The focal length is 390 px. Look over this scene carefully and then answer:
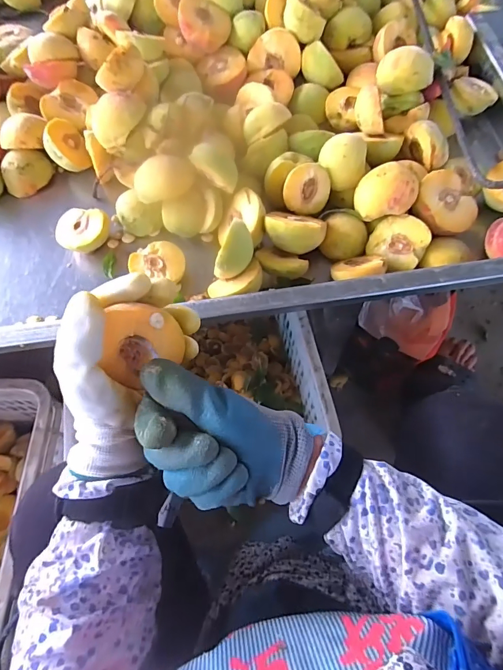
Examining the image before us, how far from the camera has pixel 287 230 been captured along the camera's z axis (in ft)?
1.31

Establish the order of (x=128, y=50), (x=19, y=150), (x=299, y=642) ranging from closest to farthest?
(x=299, y=642) → (x=128, y=50) → (x=19, y=150)

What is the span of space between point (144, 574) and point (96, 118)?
46.4 centimetres

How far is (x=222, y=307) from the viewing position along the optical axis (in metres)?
0.39

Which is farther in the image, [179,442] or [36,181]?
[36,181]

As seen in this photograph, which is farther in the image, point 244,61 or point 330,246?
point 244,61

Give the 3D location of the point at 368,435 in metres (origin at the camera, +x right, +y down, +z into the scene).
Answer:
(0.226, 0.194, 0.760)

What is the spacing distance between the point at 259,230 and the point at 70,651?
0.38 meters

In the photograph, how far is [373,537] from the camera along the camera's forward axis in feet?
0.90

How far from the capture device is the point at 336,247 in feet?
1.42

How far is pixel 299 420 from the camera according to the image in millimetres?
305

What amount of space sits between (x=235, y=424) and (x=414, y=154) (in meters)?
0.42

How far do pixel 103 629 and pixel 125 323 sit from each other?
8.45 inches

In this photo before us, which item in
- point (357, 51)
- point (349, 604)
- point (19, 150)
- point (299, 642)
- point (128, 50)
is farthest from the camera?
point (357, 51)

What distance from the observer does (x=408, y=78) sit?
466 mm

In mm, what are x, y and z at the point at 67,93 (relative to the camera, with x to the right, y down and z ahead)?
(-249, -326, 529)

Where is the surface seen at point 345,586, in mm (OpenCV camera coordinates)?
(97, 261, 406)

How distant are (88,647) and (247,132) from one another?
0.50 m

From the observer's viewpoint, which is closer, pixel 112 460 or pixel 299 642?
pixel 299 642

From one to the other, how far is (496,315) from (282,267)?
637mm

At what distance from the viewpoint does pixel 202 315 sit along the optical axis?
1.259ft

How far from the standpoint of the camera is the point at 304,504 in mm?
288

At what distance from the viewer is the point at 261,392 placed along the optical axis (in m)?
0.64
